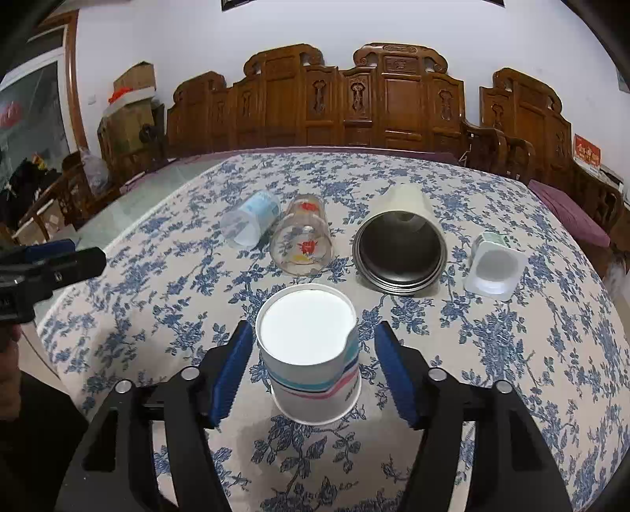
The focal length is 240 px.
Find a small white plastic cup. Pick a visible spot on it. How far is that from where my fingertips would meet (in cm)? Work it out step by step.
Where the fingertips would meet: at (315, 332), depth ≈ 12.9 cm
Small white plastic cup: at (243, 225), depth ≈ 30.2 cm
Forward = object depth - fingertip depth = 30.2 - 12.9 = 17.3 cm
Right of the fingertips ≈ -9.1 cm
Down from the fingertips ≈ -8.9 cm
Total distance = sqrt(forward^2 + right^2 + down^2) = sqrt(17.3^2 + (-9.1)^2 + (-8.9)^2) = 21.5 cm
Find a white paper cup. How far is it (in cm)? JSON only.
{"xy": [307, 333], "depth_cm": 11.6}
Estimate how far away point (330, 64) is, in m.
1.037
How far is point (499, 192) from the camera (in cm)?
44.2
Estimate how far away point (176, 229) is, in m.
0.387
